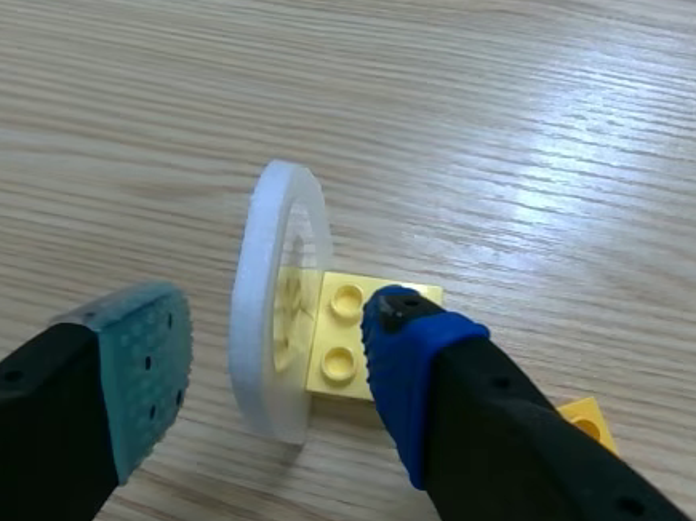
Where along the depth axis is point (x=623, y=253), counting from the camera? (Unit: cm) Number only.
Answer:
18.5
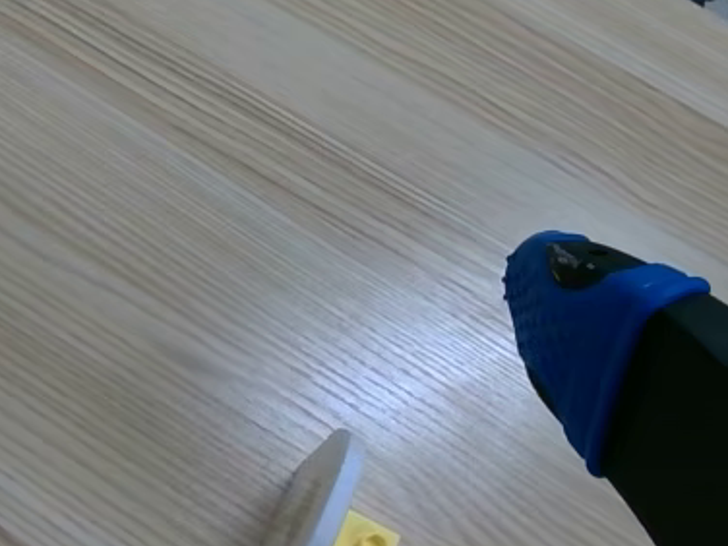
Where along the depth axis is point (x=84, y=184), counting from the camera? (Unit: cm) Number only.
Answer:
29.6
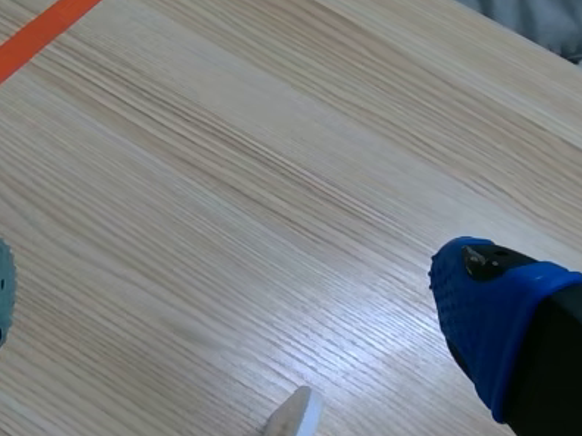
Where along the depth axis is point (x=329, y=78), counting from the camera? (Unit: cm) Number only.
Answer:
37.4
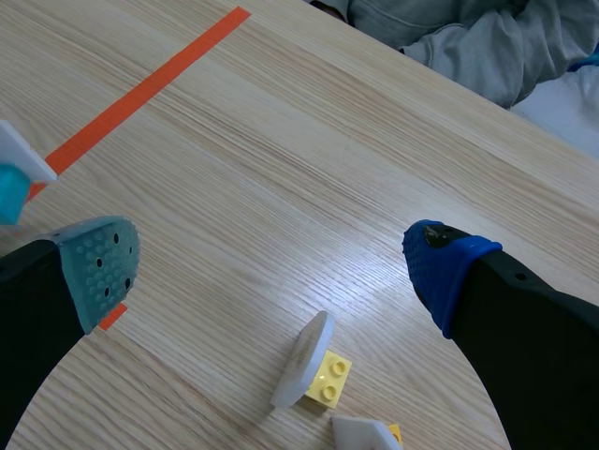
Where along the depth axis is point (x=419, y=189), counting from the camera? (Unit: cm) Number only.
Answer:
34.3
